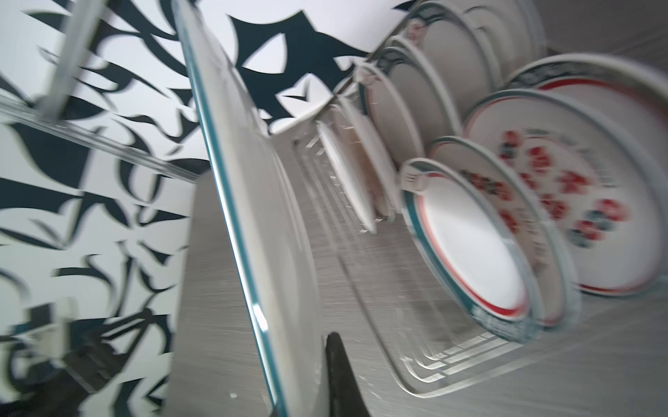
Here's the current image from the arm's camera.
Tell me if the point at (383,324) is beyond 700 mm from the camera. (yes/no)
no

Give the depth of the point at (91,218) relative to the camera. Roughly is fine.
682 mm

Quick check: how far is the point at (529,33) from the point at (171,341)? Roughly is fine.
1062 mm

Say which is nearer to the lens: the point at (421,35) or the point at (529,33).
the point at (529,33)

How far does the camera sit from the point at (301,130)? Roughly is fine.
606 mm

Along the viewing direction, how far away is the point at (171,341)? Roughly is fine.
786 mm

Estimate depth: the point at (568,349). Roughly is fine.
254 mm

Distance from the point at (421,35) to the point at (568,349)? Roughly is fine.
369 mm

